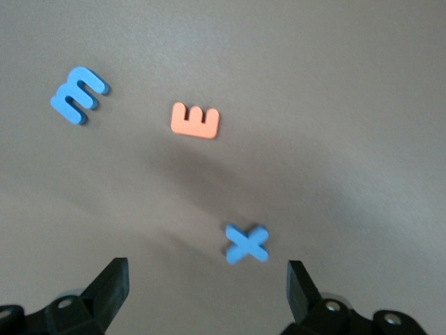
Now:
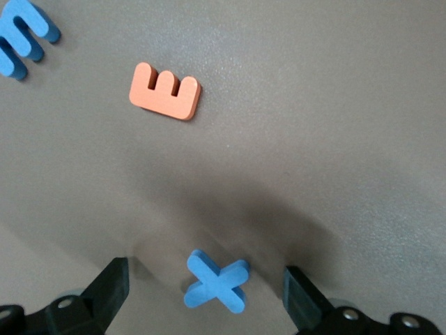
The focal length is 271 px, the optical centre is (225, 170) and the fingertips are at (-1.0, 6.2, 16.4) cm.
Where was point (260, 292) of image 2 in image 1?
[276, 245]
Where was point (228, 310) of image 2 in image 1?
[257, 261]
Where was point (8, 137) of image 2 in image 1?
[77, 167]
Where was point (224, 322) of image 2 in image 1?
[256, 270]
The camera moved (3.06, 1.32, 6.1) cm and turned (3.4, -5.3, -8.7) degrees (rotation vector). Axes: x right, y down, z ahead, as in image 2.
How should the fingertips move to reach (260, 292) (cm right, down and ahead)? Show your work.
In image 1: (276, 245)
Lens distortion: small
Corrected for the turn = (276, 245) rotated by (-3.4, 5.3, 8.7) degrees = (290, 273)
Parallax in x = 290 - 260 = 30 px
Pixels from centre = 290 - 225 = 65 px
Depth = (focal length · move right - pixels from centre · move ahead) / parallax = (271 · 3.06 - 65 · 6.1) / 30 = (829.26 - 396.5) / 30 = 432.76 / 30 = 14.4 cm
Right of the camera = (x - centre x) · depth / focal length = (260 - 225) · 14.4 / 271 = 1.9 cm
Down from the camera = (y - centre y) · depth / focal length = (292 - 170) · 14.4 / 271 = 6.5 cm
Offset = (right, down, depth) - fingertips = (1.9, 6.5, 14.4) - (-1.0, 6.2, 16.4) = (2.9, 0.3, -2.0) cm
Would the fingertips close on that exact spot? maybe
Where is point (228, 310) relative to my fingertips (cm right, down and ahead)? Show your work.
In image 1: (257, 261)
Lens distortion: small
Corrected for the turn = (257, 261) rotated by (-3.4, 5.3, 8.7) degrees = (268, 286)
Parallax in x = 268 - 228 = 40 px
Pixels from centre = 268 - 225 = 43 px
Depth = (focal length · move right - pixels from centre · move ahead) / parallax = (271 · 3.06 - 43 · 6.1) / 40 = (829.26 - 262.3) / 40 = 566.96 / 40 = 14.2 cm
Right of the camera = (x - centre x) · depth / focal length = (228 - 225) · 14.2 / 271 = 0.2 cm
Down from the camera = (y - centre y) · depth / focal length = (310 - 170) · 14.2 / 271 = 7.3 cm
Offset = (right, down, depth) - fingertips = (0.2, 7.3, 14.2) - (-1.0, 6.2, 16.4) = (1.2, 1.1, -2.2) cm
Would the fingertips close on that exact spot? maybe
